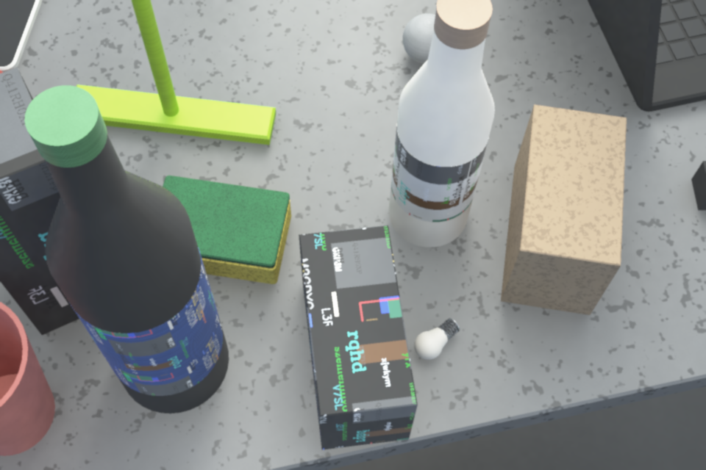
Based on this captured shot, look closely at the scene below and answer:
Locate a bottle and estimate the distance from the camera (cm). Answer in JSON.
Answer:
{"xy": [127, 261], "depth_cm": 46.0}

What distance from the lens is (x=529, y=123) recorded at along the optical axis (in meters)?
0.67

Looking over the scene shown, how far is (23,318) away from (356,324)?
9.85 inches

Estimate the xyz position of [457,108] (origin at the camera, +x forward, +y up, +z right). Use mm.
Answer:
(559, 75, 62)

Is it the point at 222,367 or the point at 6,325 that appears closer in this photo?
the point at 6,325

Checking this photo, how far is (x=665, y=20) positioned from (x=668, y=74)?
55mm

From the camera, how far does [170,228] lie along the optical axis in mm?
477

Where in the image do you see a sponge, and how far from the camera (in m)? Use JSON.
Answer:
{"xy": [236, 227], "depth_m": 0.669}

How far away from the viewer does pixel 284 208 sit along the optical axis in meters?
0.68

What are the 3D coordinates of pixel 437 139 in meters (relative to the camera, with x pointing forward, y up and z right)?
(0.576, 0.058, 0.052)

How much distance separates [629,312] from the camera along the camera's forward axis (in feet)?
2.23

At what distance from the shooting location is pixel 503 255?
0.70 meters

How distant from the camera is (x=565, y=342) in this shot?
669 mm

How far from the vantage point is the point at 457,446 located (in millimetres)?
1476

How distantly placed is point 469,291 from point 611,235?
118 mm

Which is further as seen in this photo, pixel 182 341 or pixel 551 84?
pixel 551 84

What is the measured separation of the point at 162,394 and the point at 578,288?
0.28 metres

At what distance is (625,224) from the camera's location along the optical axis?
0.71 m

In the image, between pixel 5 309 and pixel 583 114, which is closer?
pixel 5 309
